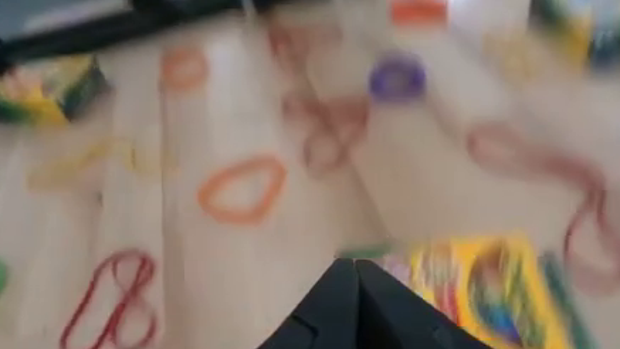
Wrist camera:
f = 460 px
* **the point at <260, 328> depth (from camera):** 24.3 centimetres
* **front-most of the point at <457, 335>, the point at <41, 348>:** the point at <457, 335>
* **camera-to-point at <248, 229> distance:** 29.9 centimetres
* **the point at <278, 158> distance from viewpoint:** 34.6 centimetres
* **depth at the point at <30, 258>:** 31.6 centimetres
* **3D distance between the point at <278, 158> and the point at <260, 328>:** 14.0 centimetres
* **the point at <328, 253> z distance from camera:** 27.2 centimetres
